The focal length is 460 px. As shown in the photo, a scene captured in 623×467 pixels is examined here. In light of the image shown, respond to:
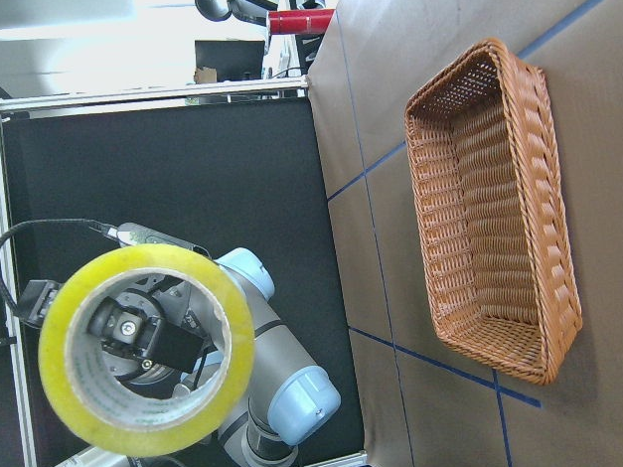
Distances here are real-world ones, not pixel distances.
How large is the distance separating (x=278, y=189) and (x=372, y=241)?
1.549ft

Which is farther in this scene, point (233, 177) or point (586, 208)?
point (233, 177)

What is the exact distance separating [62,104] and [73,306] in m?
1.300

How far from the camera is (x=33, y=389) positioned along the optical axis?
123.5cm

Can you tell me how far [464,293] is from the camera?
25.44 inches

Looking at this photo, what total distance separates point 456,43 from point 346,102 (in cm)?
52.5

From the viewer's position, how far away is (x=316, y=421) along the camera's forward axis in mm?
416

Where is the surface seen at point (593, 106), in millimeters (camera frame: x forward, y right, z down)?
(414, 256, -115)

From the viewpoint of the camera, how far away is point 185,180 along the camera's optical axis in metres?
1.411

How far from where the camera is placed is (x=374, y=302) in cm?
113.5

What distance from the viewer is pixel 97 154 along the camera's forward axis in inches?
54.08

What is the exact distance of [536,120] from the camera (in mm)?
451

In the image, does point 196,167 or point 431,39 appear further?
point 196,167

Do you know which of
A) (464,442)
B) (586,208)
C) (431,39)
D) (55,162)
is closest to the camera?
(586,208)

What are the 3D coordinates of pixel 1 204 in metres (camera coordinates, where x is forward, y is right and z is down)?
(1.269, -0.857, -0.081)

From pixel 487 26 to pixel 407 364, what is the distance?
675mm

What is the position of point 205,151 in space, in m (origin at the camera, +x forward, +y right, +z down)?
(1.426, -0.330, -0.255)

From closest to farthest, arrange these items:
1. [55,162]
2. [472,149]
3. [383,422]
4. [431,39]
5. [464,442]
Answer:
[472,149] → [431,39] → [464,442] → [383,422] → [55,162]

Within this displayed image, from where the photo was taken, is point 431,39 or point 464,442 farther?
point 464,442

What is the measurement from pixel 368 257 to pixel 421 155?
20.09 inches

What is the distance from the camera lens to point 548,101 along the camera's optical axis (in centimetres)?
46.5

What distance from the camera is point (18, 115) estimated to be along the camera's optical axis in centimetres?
134.3

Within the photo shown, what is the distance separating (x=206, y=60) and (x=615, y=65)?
202.3 cm
